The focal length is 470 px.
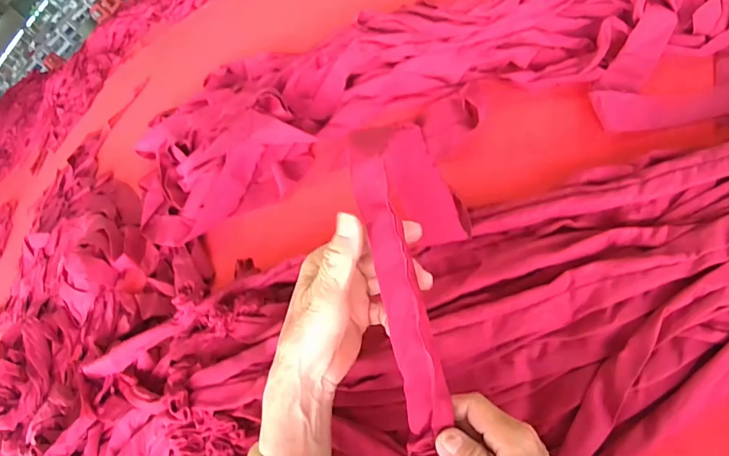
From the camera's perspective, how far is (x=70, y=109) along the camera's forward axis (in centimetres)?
164.0

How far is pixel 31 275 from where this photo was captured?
937 mm

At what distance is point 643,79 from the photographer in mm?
435

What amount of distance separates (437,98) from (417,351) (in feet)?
1.233

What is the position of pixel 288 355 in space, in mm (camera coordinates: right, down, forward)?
(-48, 79, 285)

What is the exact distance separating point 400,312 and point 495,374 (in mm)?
117

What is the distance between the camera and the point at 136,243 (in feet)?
2.307

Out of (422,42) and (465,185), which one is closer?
(465,185)

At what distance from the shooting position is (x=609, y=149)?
43.8 cm

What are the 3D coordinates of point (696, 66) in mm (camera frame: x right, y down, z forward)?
(367, -201, 417)

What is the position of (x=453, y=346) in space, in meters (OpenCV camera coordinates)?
(0.068, 0.090, 0.348)

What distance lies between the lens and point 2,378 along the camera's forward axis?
71.4cm

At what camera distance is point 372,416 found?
0.366 m

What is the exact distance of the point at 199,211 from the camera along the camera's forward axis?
2.065 ft

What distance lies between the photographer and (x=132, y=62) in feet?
4.969

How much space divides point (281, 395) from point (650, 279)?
11.04 inches

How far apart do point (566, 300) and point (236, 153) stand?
0.475m

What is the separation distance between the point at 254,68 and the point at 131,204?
33.4cm

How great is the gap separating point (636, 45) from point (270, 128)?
0.471 metres
